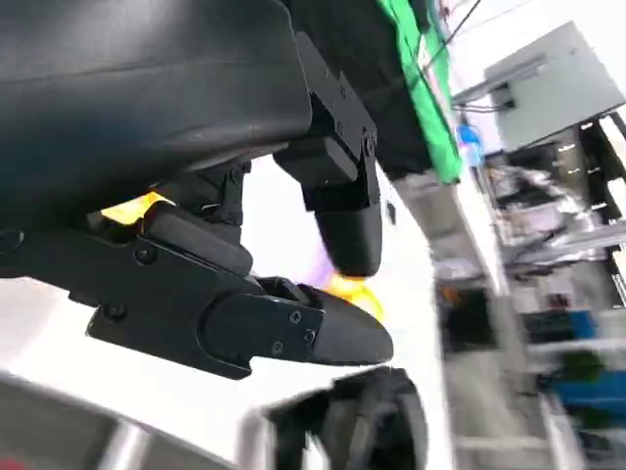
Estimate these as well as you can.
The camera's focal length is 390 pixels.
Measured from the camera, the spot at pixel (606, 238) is 193.8 cm away.
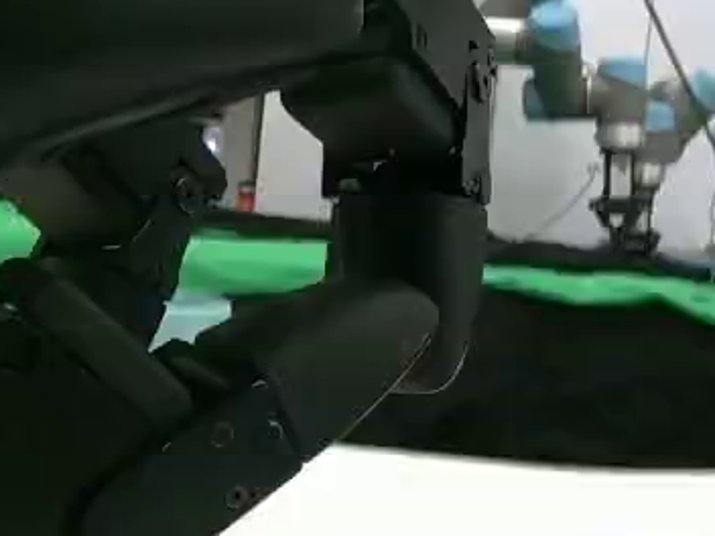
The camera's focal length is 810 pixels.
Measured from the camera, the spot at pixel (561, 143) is 168.3 cm away.
